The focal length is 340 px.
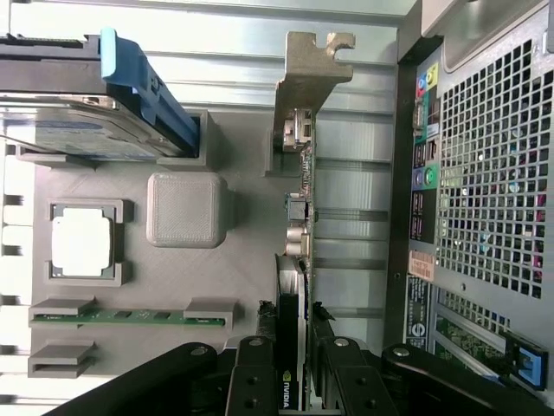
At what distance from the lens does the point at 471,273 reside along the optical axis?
0.602ft

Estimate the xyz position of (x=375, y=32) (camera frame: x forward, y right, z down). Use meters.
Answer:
(0.275, 0.080, -0.146)

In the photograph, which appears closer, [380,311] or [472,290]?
[472,290]

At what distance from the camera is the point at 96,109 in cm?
12.8

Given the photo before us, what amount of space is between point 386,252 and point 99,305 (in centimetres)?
22.9

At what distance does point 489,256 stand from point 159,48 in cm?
27.2

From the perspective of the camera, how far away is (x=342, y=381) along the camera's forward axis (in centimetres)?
8.0

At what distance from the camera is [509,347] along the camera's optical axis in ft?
0.490

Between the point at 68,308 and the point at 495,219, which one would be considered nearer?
the point at 495,219

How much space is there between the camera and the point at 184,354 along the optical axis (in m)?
0.096

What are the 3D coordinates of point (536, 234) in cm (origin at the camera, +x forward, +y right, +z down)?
(14.0, 10.8, 0.9)

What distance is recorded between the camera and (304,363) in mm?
127

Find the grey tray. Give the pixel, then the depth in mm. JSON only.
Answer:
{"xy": [173, 287], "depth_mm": 269}

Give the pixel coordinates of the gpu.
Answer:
[297, 217]

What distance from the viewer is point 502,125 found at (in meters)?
0.164

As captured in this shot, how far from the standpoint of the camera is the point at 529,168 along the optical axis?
14.6 cm

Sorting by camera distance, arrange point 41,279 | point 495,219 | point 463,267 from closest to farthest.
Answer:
point 495,219 < point 463,267 < point 41,279

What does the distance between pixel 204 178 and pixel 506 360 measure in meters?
0.155

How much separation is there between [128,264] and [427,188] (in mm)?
230
